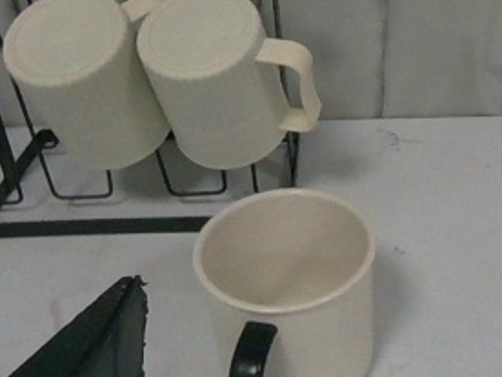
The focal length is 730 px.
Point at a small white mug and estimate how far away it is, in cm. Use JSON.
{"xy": [68, 50], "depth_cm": 42.2}
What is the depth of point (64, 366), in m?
0.08
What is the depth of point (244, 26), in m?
0.43
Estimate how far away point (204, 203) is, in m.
0.54
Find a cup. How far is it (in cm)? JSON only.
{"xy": [282, 259], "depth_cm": 44.2}
